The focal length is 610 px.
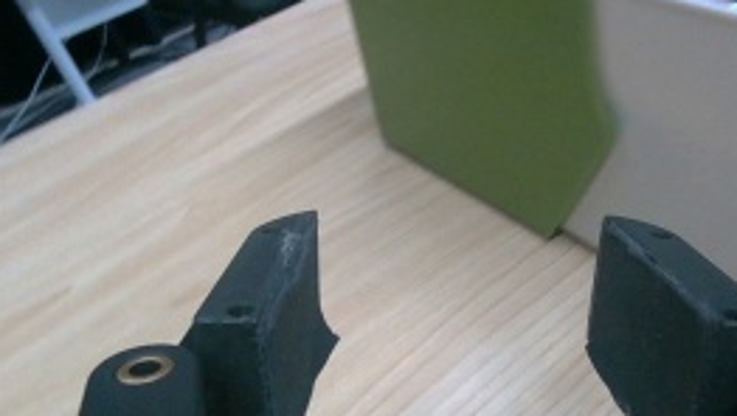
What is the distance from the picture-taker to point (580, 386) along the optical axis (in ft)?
0.67

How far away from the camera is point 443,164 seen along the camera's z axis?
29.4 centimetres

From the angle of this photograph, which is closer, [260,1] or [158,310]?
[158,310]

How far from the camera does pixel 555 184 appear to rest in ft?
0.75

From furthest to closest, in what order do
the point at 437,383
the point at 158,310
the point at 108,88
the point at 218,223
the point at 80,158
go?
1. the point at 108,88
2. the point at 80,158
3. the point at 218,223
4. the point at 158,310
5. the point at 437,383

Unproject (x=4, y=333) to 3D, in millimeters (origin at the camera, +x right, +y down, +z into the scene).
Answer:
(-171, 59, 292)

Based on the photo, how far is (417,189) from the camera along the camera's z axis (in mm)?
302

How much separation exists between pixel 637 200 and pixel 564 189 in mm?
29

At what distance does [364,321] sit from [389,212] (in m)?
0.07

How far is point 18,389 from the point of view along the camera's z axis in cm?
26.3

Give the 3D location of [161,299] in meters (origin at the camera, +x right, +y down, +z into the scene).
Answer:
(-0.095, 0.042, 0.285)

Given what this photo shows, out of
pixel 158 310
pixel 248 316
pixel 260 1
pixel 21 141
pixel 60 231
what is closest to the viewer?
pixel 248 316

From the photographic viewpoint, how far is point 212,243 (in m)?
0.31

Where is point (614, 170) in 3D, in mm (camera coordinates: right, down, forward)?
(85, -13, 206)

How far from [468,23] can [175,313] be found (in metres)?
0.18

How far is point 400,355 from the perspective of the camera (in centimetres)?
23.0

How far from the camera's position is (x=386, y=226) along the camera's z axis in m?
0.29

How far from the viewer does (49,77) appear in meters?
1.93

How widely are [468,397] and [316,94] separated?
0.24 m

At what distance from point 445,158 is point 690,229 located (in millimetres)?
121

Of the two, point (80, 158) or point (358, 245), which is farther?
point (80, 158)

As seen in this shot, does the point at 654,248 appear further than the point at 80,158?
No
